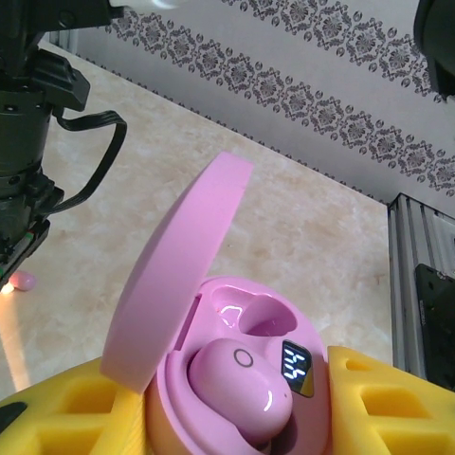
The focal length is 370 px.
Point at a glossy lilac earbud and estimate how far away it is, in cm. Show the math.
Location: (233, 379)
Edge pixels: (200, 349), (285, 425)
Size in the image = √((285 − 200)² + (425 − 349)²) = 114 px
True size ≈ 2.1 cm
Depth = focal length × true size / size in the image = 370 × 2.1 / 114 = 6.8 cm
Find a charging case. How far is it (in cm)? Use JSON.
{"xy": [172, 310], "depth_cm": 6.1}
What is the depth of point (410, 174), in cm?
68.6
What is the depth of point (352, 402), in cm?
6.5
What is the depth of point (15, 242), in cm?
23.5
